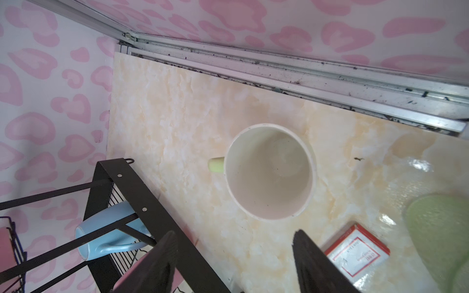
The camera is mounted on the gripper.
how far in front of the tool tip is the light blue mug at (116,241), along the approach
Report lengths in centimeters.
12.6
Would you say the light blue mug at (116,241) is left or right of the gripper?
left
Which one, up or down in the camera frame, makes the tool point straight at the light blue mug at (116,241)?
down
